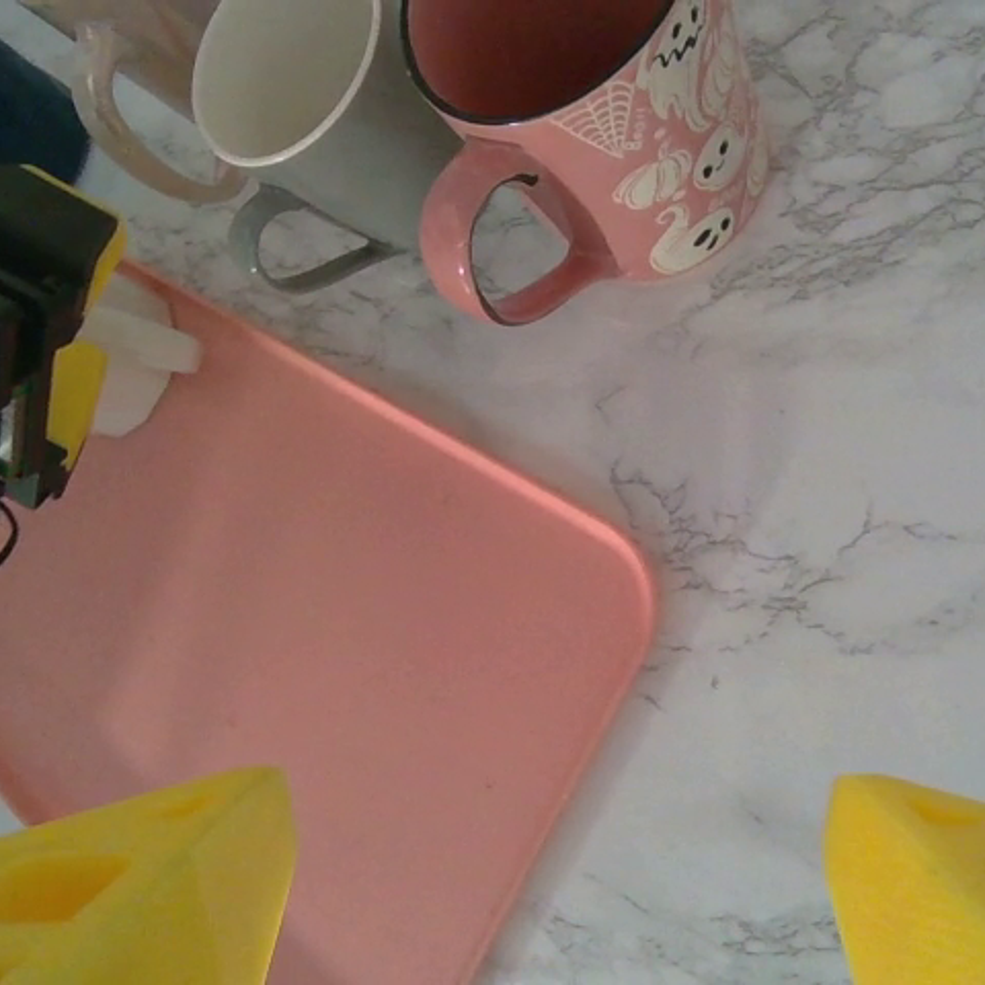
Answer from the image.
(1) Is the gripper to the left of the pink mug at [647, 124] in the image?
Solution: yes
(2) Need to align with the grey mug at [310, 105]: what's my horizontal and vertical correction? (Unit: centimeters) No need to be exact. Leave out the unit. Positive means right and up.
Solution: -10, 8
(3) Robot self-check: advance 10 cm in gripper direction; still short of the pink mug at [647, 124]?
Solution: yes
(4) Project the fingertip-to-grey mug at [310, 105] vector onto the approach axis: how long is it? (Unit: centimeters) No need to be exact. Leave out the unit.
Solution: 27
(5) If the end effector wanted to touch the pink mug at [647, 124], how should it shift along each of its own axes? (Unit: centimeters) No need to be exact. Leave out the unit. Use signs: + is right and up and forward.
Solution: 2, 7, 17
